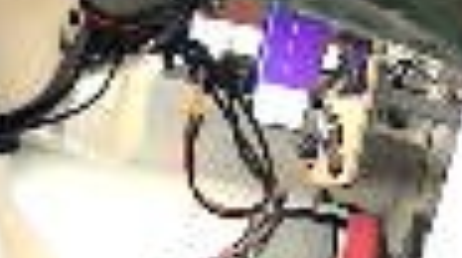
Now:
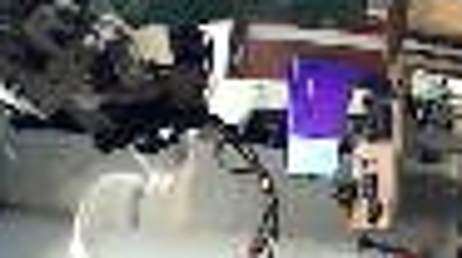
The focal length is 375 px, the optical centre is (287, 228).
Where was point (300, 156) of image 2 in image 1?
[266, 104]
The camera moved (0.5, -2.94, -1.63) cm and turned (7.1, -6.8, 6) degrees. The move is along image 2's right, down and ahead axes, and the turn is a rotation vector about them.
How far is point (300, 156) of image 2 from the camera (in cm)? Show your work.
In image 1: (266, 104)
Lens distortion: small
Corrected for the turn = (266, 104) rotated by (-7.1, 6.8, -6) degrees = (300, 154)
Parallax in y = 154 - 156 = -2 px, too small to triangulate
Estimated depth ≈ 224.1 cm
